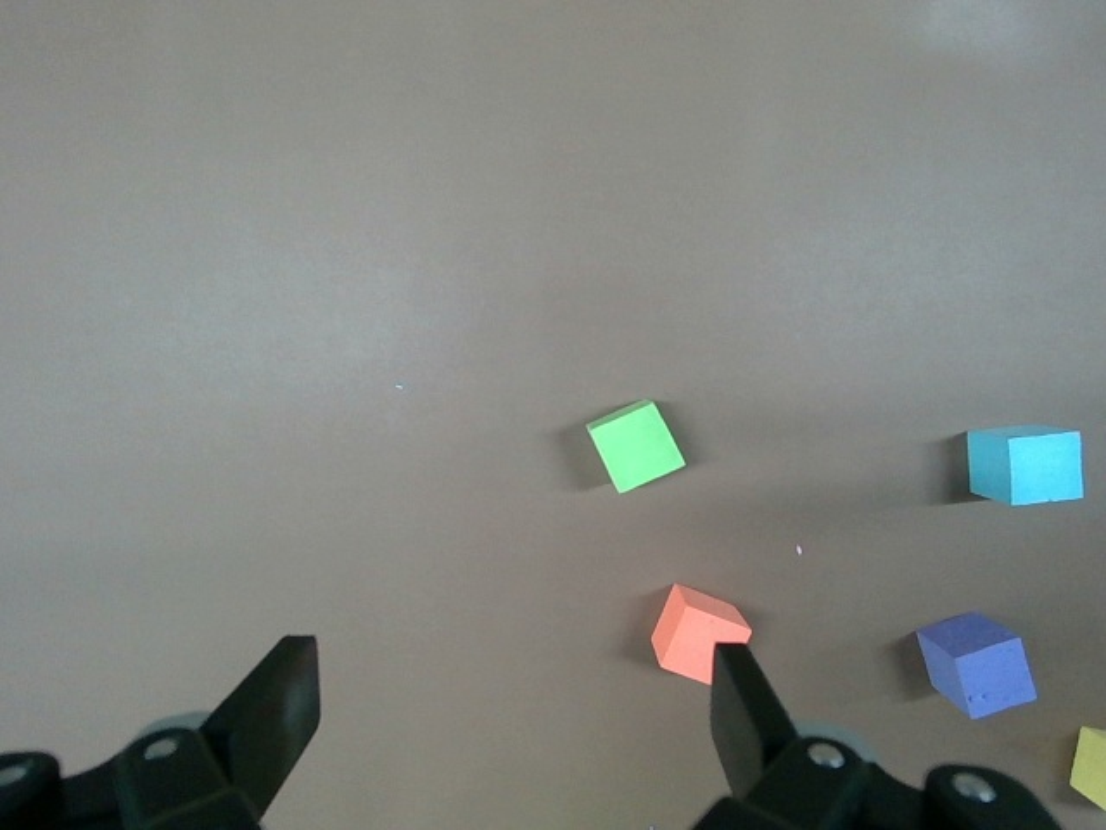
The purple block at [977, 664] vs the green cube at [635, 445]: smaller in real life is the green cube.
If the robot picked up the light blue block at [1020, 466], it would carry it to the pink block at [697, 621] by moving it to the left in the frame.
With the green cube at [635, 445] as the reference, the light blue block at [1020, 466] lies to the right in the picture.
For the purple block at [977, 664] to get to the green cube at [635, 445], it must be dragged across the image to the left.
The answer for where the light blue block at [1020, 466] is vertically in the image relative to the purple block at [977, 664] is up.
